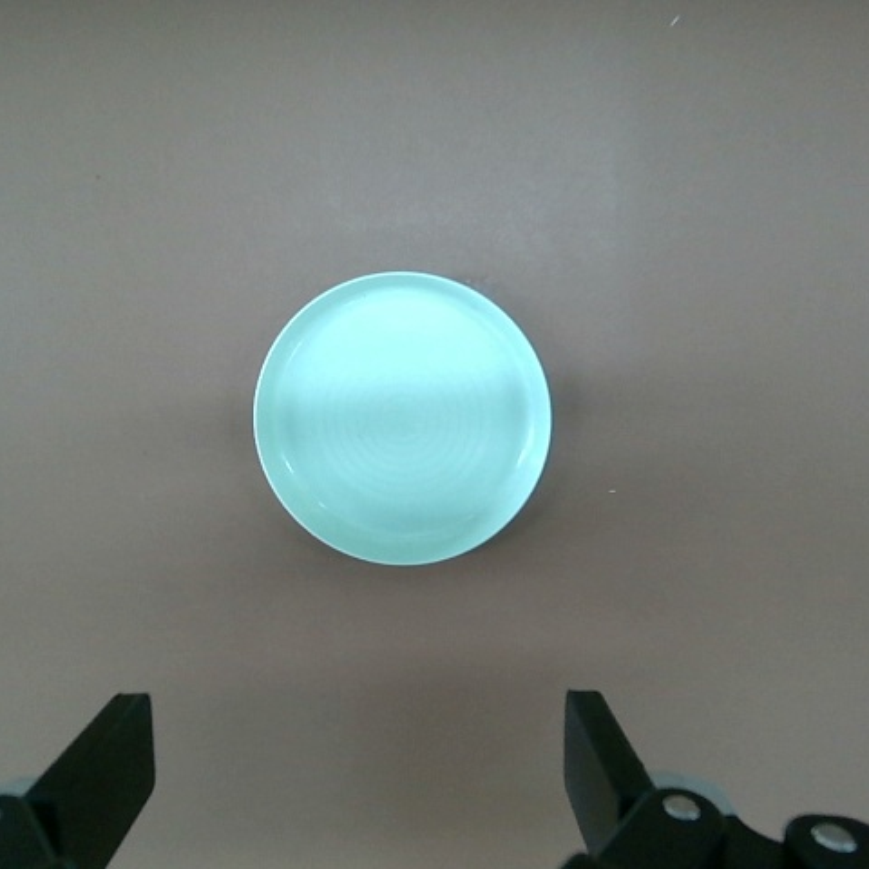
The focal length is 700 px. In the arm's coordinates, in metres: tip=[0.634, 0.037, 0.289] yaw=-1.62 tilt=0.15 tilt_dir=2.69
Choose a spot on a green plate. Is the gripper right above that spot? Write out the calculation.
Green plate: at (404, 406)
Going straight down, the gripper lands at: (413, 438)
Gap right in the picture ≈ -0.006 m
Gap up in the picture ≈ 0.022 m
Picture right, in the arm's axes = (cos(yaw), sin(yaw)) = (cos(-1.62), sin(-1.62)) = (-0.049, -0.999)
Picture up, in the arm's axes = (-sin(yaw), cos(yaw)) = (0.999, -0.049)
Move = gap right × picture right + gap up × picture up = -0.006 × (-0.049, -0.999) + 0.022 × (0.999, -0.049) = (0.022, 0.005) m
New position = tip + move = (0.634, 0.037) + (0.022, 0.005) = (0.656, 0.042) m
Distance to move = √(0.022² + 0.005²) = 0.023 m
Lined up (within 0.02 m)? 0.023 ≥ 0.02, so no
